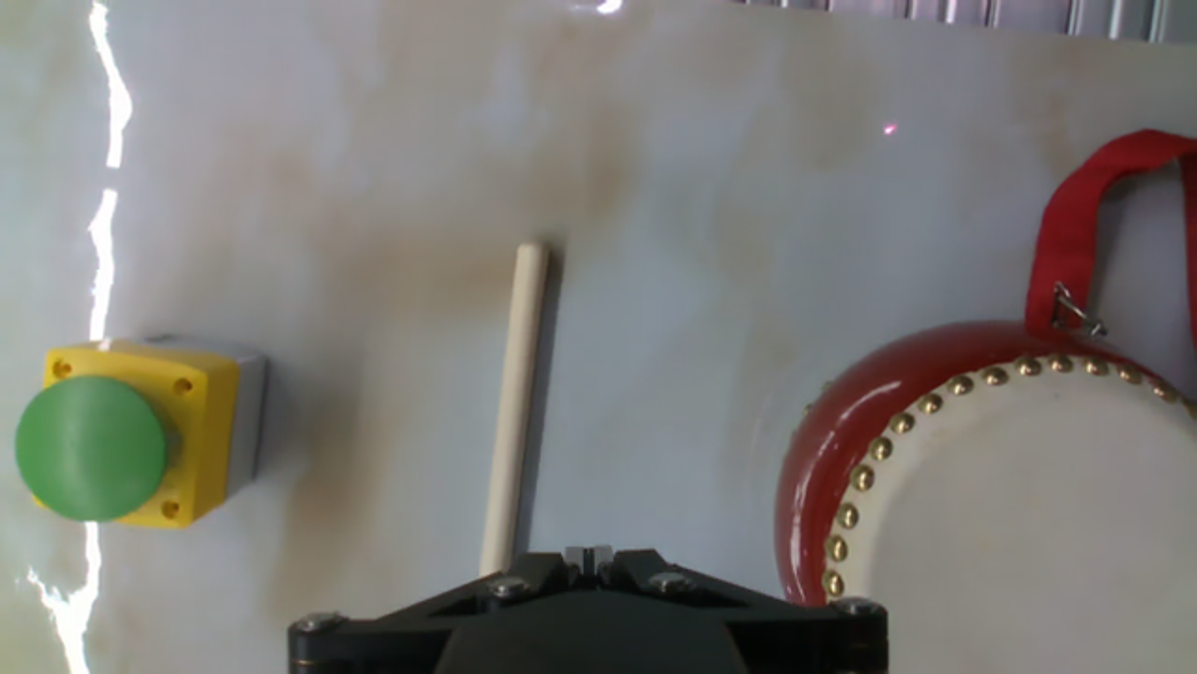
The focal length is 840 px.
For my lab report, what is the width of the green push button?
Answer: approx. 6.1 cm
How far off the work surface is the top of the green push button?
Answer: approx. 8.9 cm
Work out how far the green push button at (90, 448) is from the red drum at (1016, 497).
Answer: approx. 36.5 cm
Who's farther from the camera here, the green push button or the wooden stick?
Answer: the wooden stick
